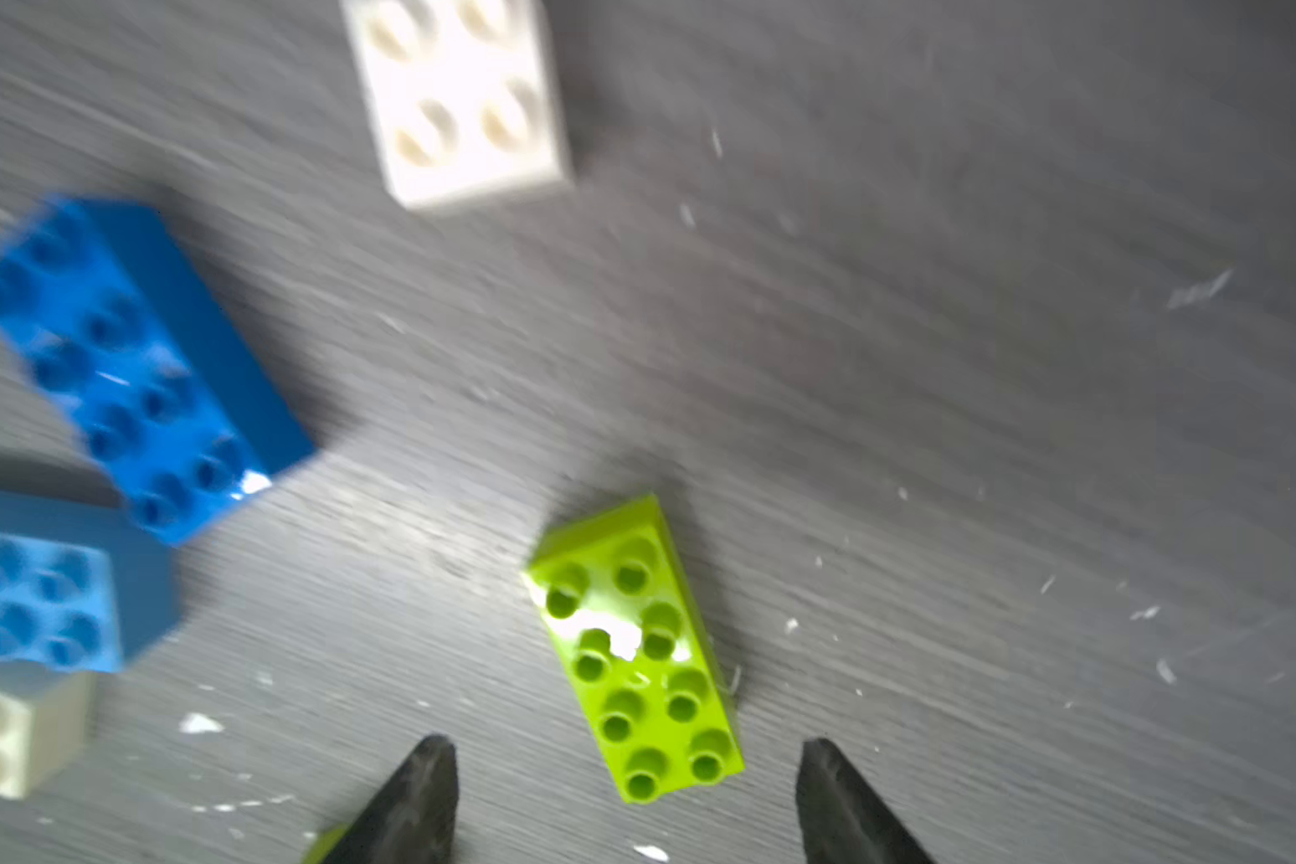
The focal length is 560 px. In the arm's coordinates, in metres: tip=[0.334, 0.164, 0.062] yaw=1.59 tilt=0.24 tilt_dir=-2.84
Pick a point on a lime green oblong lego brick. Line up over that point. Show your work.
Lime green oblong lego brick: at (609, 588)
Spot straight below the gripper: (688, 656)
Error right in the picture ≈ -0.018 m
Error up in the picture ≈ 0.015 m
Picture right, in the arm's axes = (cos(yaw), sin(yaw)) = (cos(1.59), sin(1.59)) = (-0.019, 1.000)
Picture up, in the arm's axes = (-sin(yaw), cos(yaw)) = (-1.000, -0.019)
Move = error right × picture right + error up × picture up = -0.018 × (-0.019, 1.000) + 0.015 × (-1.000, -0.019) = (-0.015, -0.018) m
Target = tip + move = (0.334, 0.164) + (-0.015, -0.018) = (0.319, 0.146) m
Distance to move = √((-0.015)² + (-0.018)²) = 0.023 m
Lined up before moving (within 0.02 m)? 0.023 ≥ 0.02, so no
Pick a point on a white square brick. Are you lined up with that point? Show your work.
White square brick: at (448, 27)
Spot straight below the gripper: (688, 656)
Error right in the picture ≈ -0.044 m
Error up in the picture ≈ 0.114 m
Picture right, in the arm's axes = (cos(yaw), sin(yaw)) = (cos(1.59), sin(1.59)) = (-0.019, 1.000)
Picture up, in the arm's axes = (-sin(yaw), cos(yaw)) = (-1.000, -0.019)
Move = error right × picture right + error up × picture up = -0.044 × (-0.019, 1.000) + 0.114 × (-1.000, -0.019) = (-0.113, -0.046) m
Target = tip + move = (0.334, 0.164) + (-0.113, -0.046) = (0.221, 0.118) m
Distance to move = √((-0.113)² + (-0.046)²) = 0.122 m
Lined up (within 0.02 m)? 0.122 ≥ 0.02, so no
